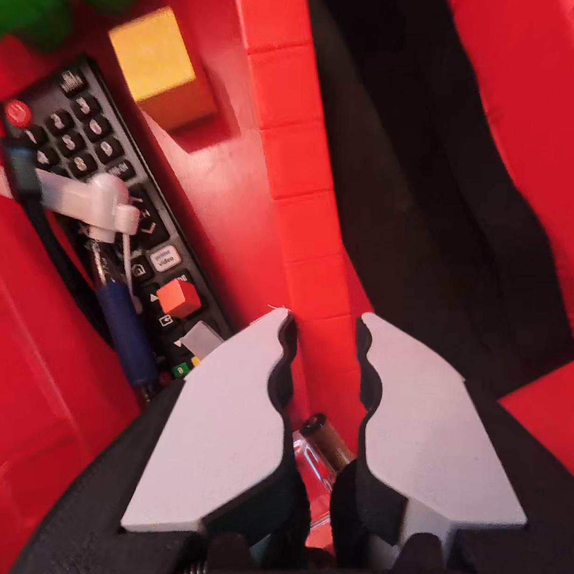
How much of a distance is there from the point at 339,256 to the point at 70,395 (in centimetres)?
10.7

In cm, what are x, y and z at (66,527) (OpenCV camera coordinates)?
(-3.6, 4.0, 6.1)

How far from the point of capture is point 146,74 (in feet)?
0.519

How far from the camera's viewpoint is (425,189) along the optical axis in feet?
0.523

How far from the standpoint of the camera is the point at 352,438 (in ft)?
0.414

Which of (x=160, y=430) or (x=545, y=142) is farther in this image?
(x=545, y=142)

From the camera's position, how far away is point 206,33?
18.2cm

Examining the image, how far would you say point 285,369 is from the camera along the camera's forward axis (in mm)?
102

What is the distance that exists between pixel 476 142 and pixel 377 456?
0.138 metres

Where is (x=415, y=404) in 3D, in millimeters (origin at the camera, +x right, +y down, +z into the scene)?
(30, 27, 80)

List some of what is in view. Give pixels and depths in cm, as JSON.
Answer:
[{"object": "small battery", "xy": [326, 436], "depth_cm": 12.1}, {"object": "small red cube", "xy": [177, 297], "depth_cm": 14.5}, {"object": "blue pen", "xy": [123, 323], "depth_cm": 14.7}, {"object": "black remote", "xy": [150, 194], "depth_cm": 16.2}, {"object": "yellow block", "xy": [157, 62], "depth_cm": 15.8}]

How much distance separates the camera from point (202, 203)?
17.9cm

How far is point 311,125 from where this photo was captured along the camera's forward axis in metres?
0.121

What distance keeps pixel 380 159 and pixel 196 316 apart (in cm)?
10.1

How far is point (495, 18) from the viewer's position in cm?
14.1

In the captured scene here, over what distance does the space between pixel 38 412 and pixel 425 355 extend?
0.123 metres
